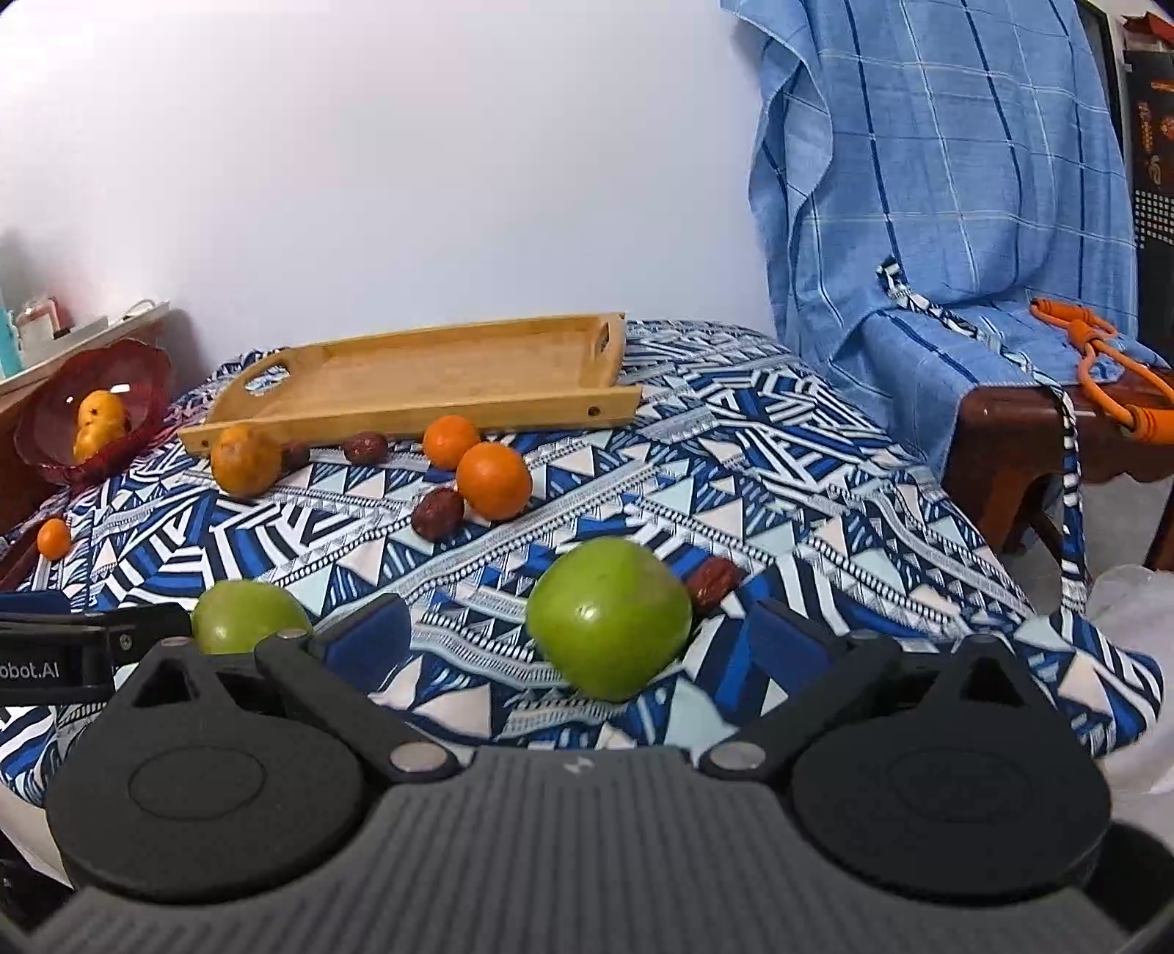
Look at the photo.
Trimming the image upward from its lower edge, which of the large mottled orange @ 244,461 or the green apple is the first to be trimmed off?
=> The green apple.
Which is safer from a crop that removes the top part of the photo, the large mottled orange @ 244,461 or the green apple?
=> The green apple.
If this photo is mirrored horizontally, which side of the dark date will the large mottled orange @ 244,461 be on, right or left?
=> Right.
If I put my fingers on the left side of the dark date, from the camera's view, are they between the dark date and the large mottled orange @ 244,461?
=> Yes.
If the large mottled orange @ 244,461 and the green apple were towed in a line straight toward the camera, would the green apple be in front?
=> Yes.
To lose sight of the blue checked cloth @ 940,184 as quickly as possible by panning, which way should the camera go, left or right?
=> Left.
